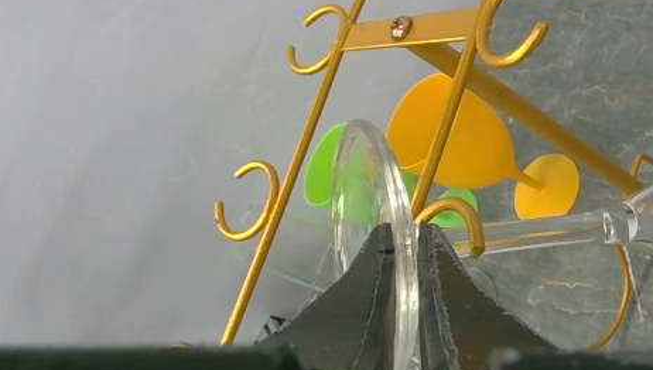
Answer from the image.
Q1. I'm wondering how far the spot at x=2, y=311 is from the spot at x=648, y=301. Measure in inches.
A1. roughly 27.6 in

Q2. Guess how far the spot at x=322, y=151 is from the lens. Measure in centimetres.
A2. Approximately 59.0 cm.

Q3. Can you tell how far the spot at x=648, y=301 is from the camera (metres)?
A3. Looks like 0.439 m.

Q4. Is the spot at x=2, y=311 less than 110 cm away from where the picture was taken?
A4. Yes.

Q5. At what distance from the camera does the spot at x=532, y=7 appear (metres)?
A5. Somewhere near 0.668 m.

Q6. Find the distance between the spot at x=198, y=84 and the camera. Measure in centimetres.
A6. Maybe 73.6 cm.

